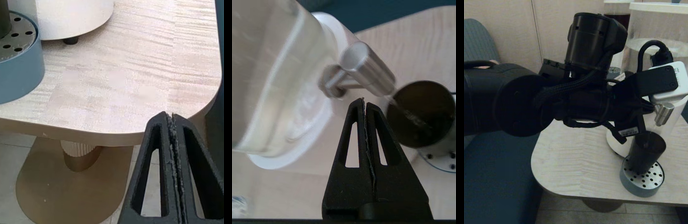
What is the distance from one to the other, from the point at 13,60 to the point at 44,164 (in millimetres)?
887

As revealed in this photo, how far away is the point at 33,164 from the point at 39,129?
2.886 ft

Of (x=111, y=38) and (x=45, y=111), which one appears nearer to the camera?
(x=45, y=111)

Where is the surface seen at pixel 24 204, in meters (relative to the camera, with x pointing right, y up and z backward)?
(-0.293, -0.310, -1.045)

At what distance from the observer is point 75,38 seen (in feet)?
1.418

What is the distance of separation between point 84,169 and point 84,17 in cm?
80.5

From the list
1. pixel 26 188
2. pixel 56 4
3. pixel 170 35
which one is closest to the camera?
pixel 56 4

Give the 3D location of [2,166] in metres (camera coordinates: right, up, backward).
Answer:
(-0.399, -0.201, -1.163)

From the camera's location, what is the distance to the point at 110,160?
3.871ft

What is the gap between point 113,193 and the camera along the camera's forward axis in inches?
42.45

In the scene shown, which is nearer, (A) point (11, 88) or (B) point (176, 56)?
(A) point (11, 88)

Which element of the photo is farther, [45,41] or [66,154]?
[66,154]

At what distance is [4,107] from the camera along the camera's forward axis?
0.339 m

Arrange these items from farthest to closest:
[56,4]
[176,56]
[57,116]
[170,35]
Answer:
[170,35], [176,56], [56,4], [57,116]

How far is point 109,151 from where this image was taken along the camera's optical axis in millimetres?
1218

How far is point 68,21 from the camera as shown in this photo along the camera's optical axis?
406 mm

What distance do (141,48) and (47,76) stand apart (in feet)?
0.452

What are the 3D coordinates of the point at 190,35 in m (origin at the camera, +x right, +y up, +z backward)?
(0.120, 0.115, -0.471)

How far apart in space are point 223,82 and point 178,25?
0.489 metres

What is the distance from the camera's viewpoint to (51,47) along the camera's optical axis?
0.425 metres

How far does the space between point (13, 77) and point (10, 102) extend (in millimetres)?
29

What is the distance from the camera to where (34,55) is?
0.350m

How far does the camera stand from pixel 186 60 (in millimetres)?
422
